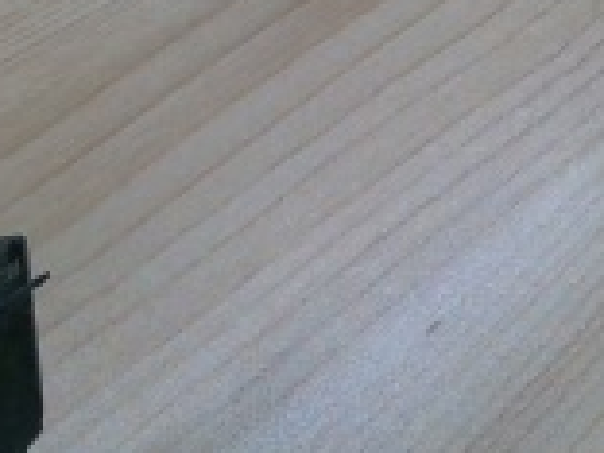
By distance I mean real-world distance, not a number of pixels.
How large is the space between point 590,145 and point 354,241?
0.053 meters

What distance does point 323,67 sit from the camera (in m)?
0.178

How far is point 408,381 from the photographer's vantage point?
0.148 metres

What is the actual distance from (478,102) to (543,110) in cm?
1.4

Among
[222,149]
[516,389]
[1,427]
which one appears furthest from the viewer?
[222,149]

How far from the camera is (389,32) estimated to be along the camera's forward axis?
183mm

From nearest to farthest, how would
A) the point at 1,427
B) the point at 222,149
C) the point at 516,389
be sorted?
the point at 1,427 < the point at 516,389 < the point at 222,149

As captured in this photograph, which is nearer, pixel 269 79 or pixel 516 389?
pixel 516 389

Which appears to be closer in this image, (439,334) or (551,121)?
(439,334)

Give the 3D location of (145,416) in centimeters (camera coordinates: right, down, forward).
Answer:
(-2.7, 3.3, 14.4)

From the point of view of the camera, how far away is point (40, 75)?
17.7 cm

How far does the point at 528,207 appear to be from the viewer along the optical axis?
0.537 ft

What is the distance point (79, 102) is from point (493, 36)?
89 mm

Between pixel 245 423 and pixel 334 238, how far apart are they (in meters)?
0.039

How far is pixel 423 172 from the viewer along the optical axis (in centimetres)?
16.7

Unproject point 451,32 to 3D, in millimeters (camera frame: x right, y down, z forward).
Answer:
(32, -42, 183)

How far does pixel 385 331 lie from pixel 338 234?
0.021 m

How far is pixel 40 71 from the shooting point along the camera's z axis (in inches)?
6.97

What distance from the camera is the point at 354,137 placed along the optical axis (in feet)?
0.559

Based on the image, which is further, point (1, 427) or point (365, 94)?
point (365, 94)

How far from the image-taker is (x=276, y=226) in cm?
16.1

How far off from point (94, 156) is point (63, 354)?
1.62 inches

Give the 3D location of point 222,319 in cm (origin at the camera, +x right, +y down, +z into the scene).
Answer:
(-1.4, 1.7, 15.2)
